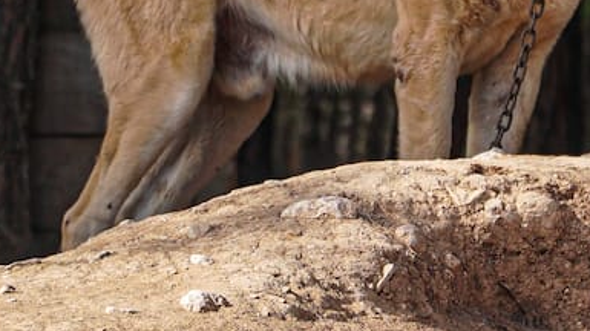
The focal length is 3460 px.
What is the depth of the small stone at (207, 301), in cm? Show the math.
Edge pixels: (179, 300), (230, 304)
True size ≈ 11.5 cm
Size in pixels = √((230 − 179)² + (304 − 300)²) = 51 px
Depth = focal length × true size / size in pixels = 3460 × 11.5 / 51 = 780.2 cm
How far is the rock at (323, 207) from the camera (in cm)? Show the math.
Edge pixels: (282, 210), (358, 209)
True size ≈ 19.7 cm
Size in pixels = √((358 − 282)² + (210 − 209)²) = 76 px
Depth = focal length × true size / size in pixels = 3460 × 19.7 / 76 = 896.9 cm
